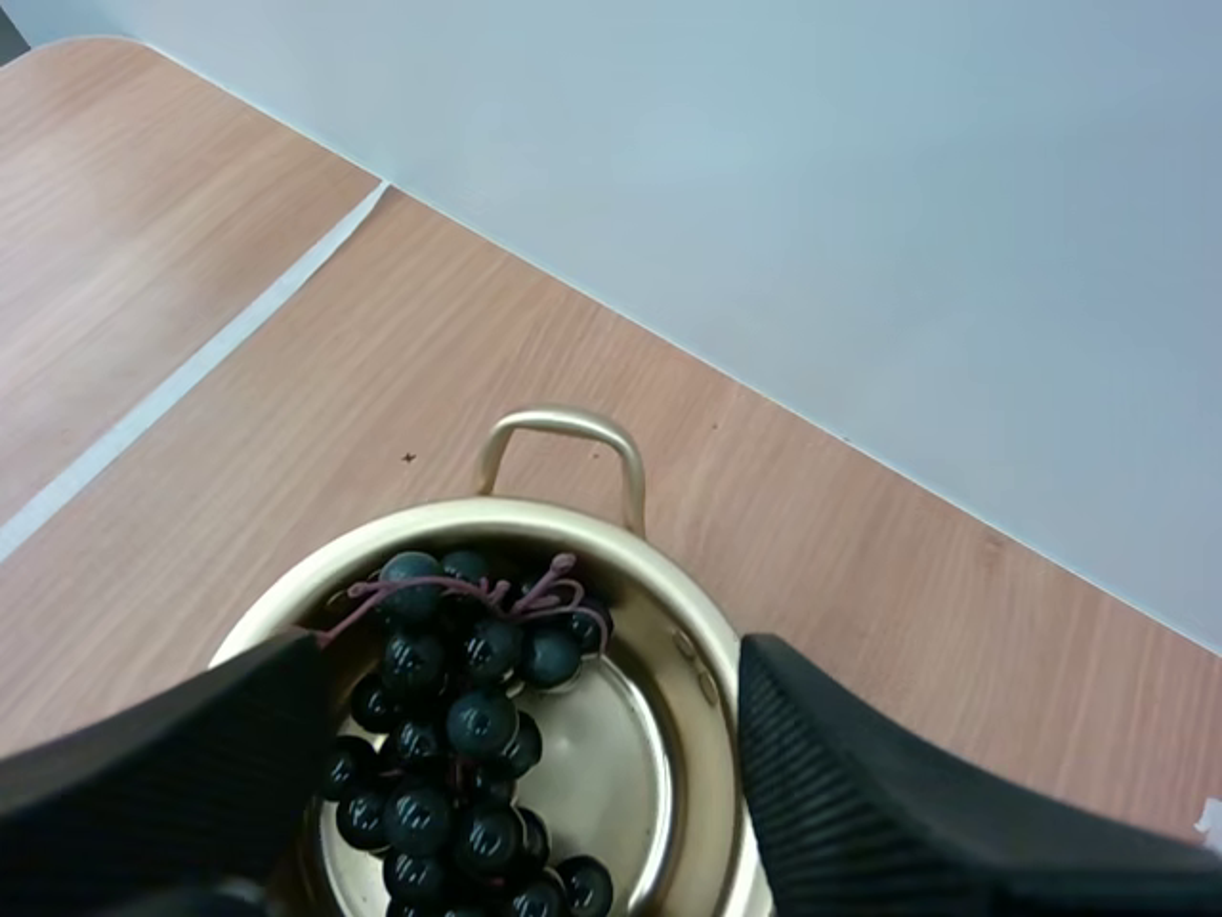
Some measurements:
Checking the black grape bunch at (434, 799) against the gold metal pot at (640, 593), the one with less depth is the black grape bunch.
